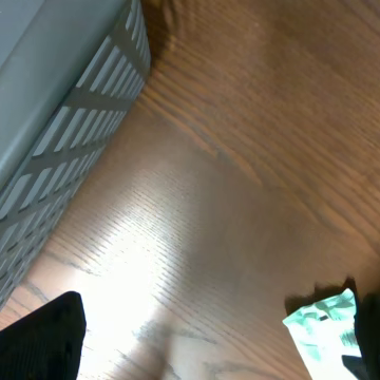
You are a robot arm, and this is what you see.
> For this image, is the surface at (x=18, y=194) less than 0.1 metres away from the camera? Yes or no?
no
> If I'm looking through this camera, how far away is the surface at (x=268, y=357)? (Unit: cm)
around 40.1 centimetres
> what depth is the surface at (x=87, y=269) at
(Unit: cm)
around 39.9 centimetres
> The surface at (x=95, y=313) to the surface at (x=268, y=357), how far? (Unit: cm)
around 21.1 centimetres
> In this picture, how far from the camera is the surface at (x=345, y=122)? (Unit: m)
around 0.356 metres
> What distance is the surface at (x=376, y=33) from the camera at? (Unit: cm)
around 34.1 centimetres
